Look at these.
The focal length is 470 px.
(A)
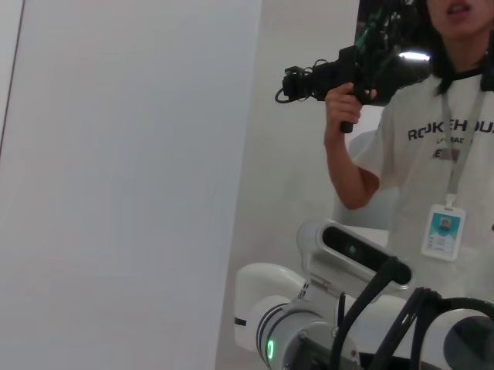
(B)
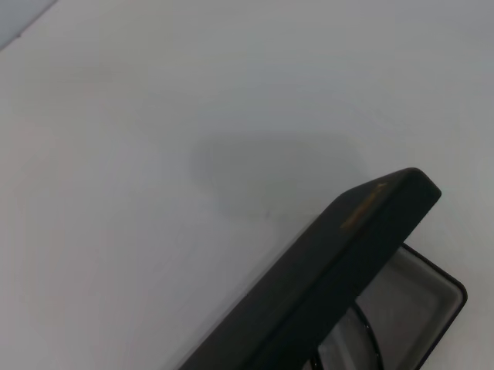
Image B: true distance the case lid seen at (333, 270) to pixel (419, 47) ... 22.4 cm.
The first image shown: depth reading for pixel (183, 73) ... 79.2 cm.
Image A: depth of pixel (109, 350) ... 76.6 cm.
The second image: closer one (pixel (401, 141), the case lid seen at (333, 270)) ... The case lid seen at (333, 270).
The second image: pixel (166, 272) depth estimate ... 25.9 cm.
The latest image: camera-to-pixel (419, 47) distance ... 33.9 cm.
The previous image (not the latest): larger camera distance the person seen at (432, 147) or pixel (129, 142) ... The person seen at (432, 147).
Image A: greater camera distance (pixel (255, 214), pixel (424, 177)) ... Pixel (255, 214).
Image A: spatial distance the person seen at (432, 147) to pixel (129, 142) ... 63.0 cm.
